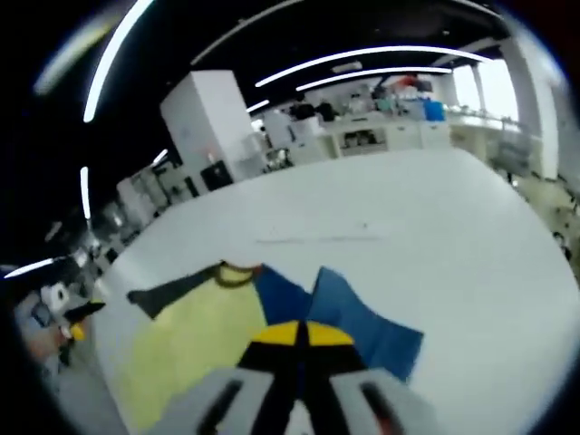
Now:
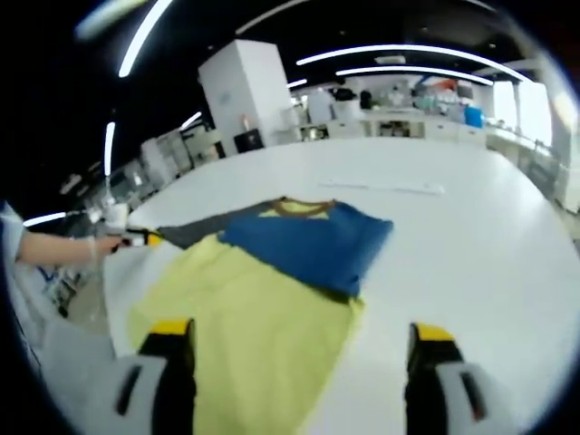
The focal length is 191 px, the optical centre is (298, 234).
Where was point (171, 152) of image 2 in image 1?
[146, 190]
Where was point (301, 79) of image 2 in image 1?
[262, 100]
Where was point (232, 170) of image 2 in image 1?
[190, 221]
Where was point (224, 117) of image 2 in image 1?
[188, 152]
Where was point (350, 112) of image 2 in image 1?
[309, 130]
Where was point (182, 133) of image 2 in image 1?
[155, 169]
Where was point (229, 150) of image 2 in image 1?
[199, 185]
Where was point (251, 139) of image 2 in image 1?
[217, 172]
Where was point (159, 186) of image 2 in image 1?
[138, 227]
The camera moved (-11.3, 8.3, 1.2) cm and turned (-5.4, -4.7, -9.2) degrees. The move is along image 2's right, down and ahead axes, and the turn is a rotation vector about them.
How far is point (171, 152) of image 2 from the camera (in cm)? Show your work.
In image 1: (146, 190)
Lens distortion: too large to triangulate
Depth by eye ~ 439.8 cm
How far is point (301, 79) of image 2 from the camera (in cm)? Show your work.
In image 1: (262, 100)
Lens distortion: too large to triangulate
Depth by eye ~ 444.8 cm
